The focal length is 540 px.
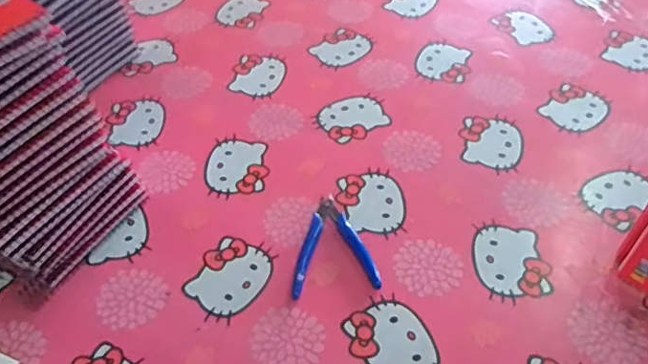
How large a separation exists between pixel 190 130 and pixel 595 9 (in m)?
0.610

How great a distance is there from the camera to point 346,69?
2.400 feet

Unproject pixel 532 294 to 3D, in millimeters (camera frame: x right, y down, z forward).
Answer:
(200, 108, 513)

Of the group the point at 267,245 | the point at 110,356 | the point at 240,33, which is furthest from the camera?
the point at 240,33

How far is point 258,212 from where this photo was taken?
59.6cm

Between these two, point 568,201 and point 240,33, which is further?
point 240,33

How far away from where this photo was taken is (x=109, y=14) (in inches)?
28.28

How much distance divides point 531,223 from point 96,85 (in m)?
0.574

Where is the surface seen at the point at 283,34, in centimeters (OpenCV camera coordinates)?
(-5.8, -21.4, 79.1)

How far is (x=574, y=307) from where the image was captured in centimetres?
50.0

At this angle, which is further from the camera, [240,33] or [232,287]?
[240,33]

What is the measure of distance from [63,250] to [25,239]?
4.4 cm

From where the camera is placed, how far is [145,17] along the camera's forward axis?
824 millimetres

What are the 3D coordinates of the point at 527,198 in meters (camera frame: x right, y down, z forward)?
(0.222, 0.017, 0.582)

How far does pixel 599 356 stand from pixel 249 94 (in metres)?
0.499

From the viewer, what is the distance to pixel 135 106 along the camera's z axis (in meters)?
0.710

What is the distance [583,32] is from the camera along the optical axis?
0.752 m

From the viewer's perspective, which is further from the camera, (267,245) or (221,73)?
(221,73)

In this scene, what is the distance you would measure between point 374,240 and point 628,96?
388 mm

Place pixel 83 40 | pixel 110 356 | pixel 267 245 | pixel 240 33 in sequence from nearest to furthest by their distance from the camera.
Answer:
pixel 110 356 → pixel 267 245 → pixel 83 40 → pixel 240 33

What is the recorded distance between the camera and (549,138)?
2.079 ft

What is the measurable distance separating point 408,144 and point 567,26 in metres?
0.334

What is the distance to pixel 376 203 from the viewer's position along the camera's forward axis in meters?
0.592
